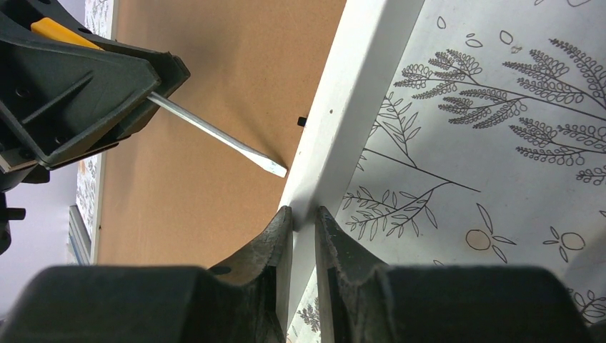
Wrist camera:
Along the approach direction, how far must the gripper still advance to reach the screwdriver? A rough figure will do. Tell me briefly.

The screwdriver is 0.09 m ahead.

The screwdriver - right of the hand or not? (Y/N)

N

